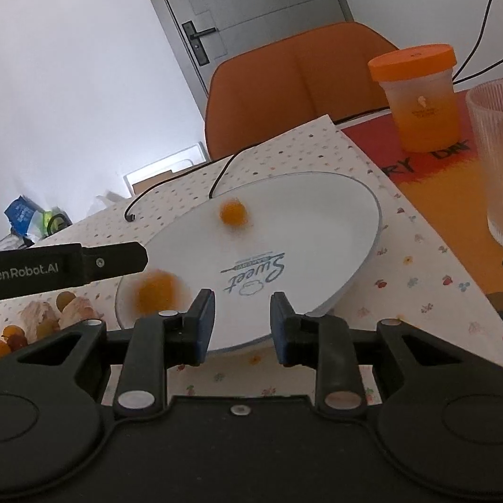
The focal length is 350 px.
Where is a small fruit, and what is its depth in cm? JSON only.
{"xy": [233, 212], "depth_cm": 32.6}
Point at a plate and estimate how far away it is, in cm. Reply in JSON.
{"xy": [339, 214], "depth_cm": 26.4}
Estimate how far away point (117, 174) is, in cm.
184.3
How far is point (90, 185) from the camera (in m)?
1.869
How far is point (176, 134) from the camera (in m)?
1.759
